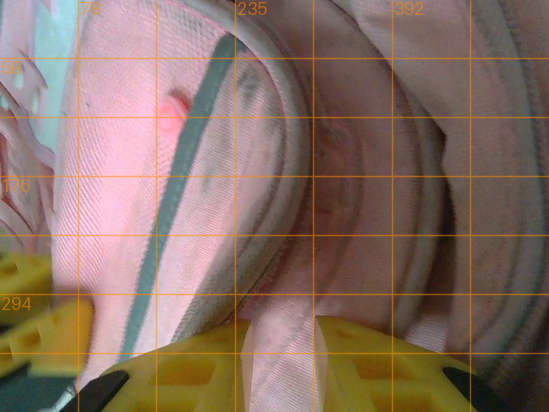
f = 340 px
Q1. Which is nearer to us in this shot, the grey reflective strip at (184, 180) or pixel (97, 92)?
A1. the grey reflective strip at (184, 180)

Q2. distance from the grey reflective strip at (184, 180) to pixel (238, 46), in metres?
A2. 0.045 m

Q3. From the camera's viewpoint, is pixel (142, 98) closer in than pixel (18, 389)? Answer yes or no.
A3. yes

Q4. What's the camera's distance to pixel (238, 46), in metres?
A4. 0.087 m

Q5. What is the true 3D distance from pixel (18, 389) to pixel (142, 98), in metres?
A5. 0.151 m

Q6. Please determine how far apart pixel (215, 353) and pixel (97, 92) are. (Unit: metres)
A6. 0.119 m

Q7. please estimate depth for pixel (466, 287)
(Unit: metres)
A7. 0.072 m

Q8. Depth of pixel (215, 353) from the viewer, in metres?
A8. 0.071 m

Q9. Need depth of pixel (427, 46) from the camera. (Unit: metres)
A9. 0.072 m

